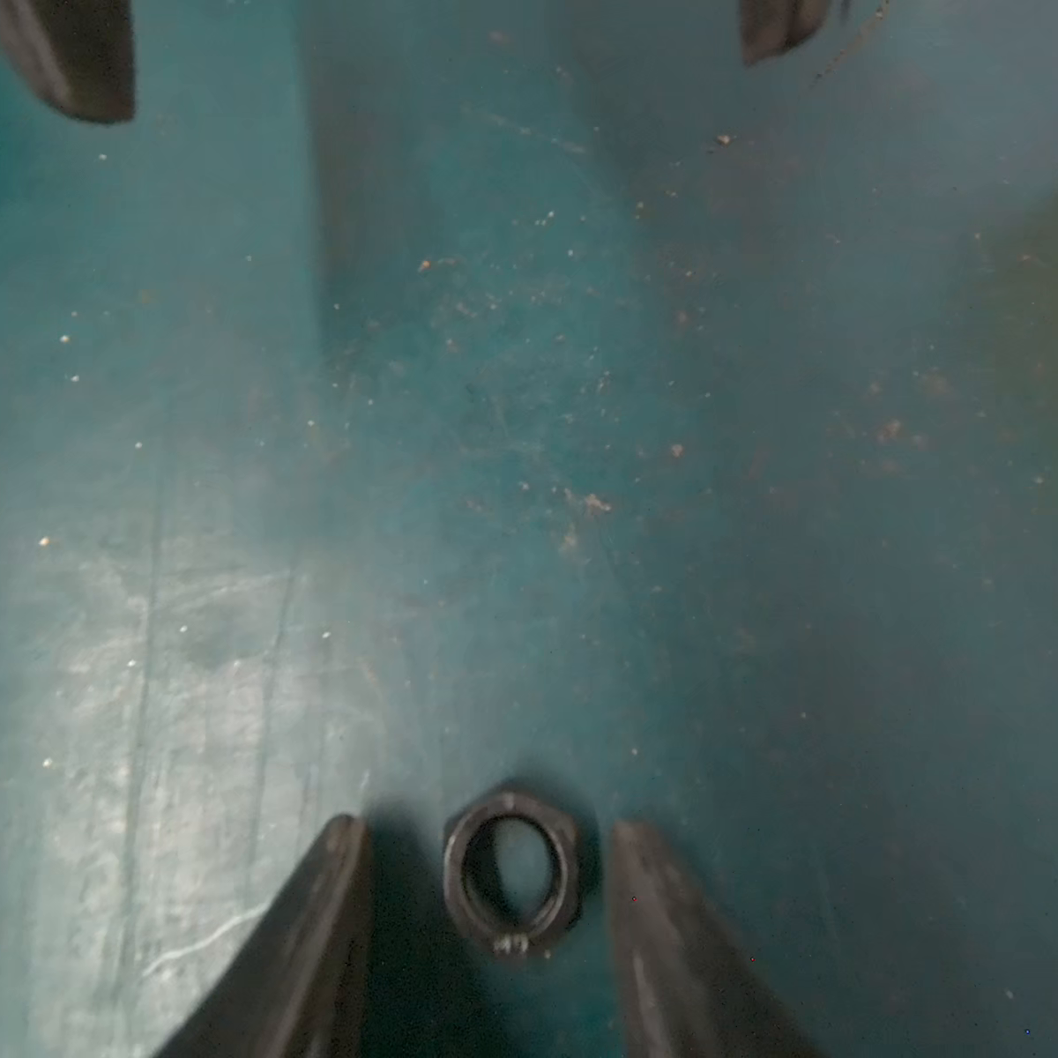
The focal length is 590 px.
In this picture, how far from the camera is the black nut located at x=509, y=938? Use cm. 9.1 cm.
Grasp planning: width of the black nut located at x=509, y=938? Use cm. 2.2 cm.
